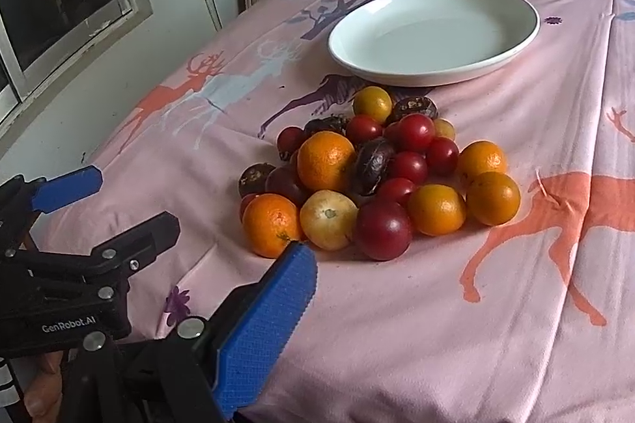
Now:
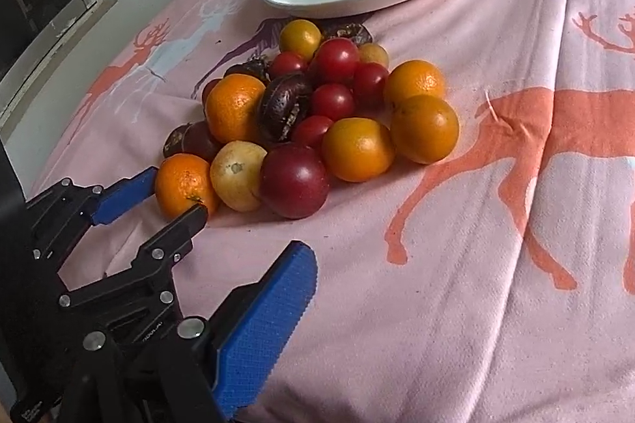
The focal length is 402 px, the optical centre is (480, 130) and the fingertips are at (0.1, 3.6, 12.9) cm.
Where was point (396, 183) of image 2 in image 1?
[466, 239]
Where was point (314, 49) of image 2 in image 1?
[388, 115]
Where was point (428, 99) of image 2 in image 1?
[498, 175]
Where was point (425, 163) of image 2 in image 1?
[490, 225]
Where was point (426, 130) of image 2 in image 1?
[497, 201]
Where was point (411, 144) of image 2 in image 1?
[484, 211]
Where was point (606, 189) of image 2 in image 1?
[629, 255]
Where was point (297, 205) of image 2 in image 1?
[387, 250]
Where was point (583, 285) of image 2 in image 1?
[611, 323]
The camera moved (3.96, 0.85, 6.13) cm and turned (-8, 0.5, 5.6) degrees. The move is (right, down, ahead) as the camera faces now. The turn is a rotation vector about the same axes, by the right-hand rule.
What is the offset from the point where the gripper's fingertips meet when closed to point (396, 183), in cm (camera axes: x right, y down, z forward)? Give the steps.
Same point in image 1: (466, 239)
Lens distortion: small
With the camera's turn undone = (466, 239) rotated by (8, -0.5, -5.6) degrees = (471, 182)
Shift in x = 471 - 396 = 75 px
Pixels from centre = 471 - 480 = -9 px
Depth = (focal length * move right - pixels from centre * move ahead) / shift = (402 * 3.96 - (-9) * 6.13) / 75 = (1591.92 - (-55.17)) / 75 = 1647.09 / 75 = 22.0 cm
Right of the camera = (x - centre x) * depth / focal length = (396 - 480) * 22.0 / 402 = -4.6 cm
Down from the camera = (y - centre y) * depth / focal length = (183 - 130) * 22.0 / 402 = 2.9 cm
From the fingertips = (right, down, depth) - fingertips = (-4.6, 2.9, 22.0) - (0.1, 3.6, 12.9) = (-4.7, -0.7, 9.1) cm
Between the fingers? no
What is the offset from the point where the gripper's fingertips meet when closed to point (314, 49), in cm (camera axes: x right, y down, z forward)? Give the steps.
Same point in image 1: (388, 115)
Lens distortion: too large to triangulate
Depth ~ 29.9 cm
Right of the camera ~ -13.3 cm
Down from the camera ~ -6.5 cm
From the fingertips = (right, down, depth) - fingertips = (-13.3, -6.5, 29.9) - (0.1, 3.6, 12.9) = (-13.4, -10.1, 17.0) cm
Between the fingers? no
